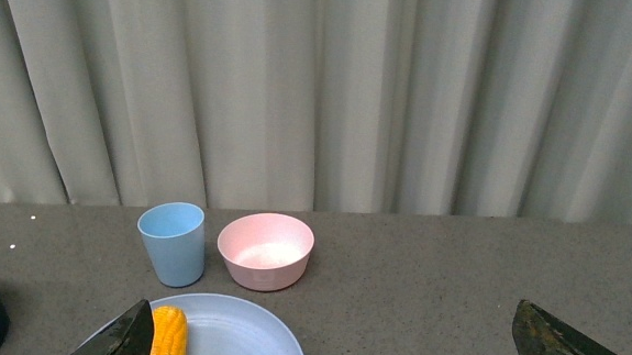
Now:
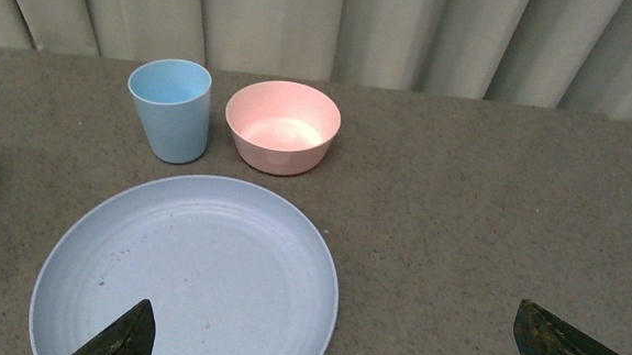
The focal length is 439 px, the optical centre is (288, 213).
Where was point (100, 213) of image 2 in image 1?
hidden
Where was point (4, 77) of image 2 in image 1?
[43, 227]
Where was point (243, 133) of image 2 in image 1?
[233, 258]
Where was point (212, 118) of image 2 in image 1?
[209, 247]
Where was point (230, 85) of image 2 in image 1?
[226, 220]
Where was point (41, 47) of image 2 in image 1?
[74, 202]
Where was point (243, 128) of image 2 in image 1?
[234, 253]
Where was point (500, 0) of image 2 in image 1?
[441, 136]
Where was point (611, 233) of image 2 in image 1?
[569, 321]
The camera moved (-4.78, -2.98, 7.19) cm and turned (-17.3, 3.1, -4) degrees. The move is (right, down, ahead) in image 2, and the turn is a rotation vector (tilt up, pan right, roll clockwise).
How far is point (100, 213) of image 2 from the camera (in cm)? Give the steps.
In image 1: hidden, so can't triangulate
Depth by eye ≈ 36.6 cm
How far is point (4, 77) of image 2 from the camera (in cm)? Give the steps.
In image 1: (43, 227)
Lens distortion: small
Corrected for the turn = (43, 227) rotated by (17.3, -3.1, 4) degrees = (3, 70)
Disparity in y = 70 − 77 = -7 px, too small to triangulate
Depth by eye ≈ 53.7 cm
